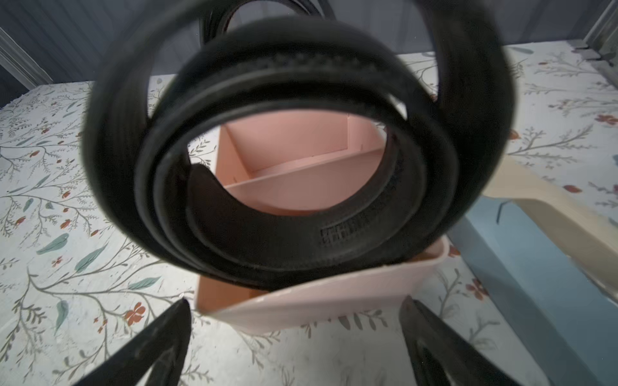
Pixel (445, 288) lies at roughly 14.8 centimetres from the camera.
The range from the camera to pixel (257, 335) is 15.1 centimetres.
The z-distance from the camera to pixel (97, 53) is 53.2 centimetres.
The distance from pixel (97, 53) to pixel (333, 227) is 74.2 centimetres.
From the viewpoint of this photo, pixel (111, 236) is 22.5 centimetres away.
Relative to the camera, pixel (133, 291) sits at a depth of 18.5 centimetres.
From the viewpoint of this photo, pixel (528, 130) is 21.3 centimetres away.
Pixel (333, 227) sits 11.3 centimetres from the camera.
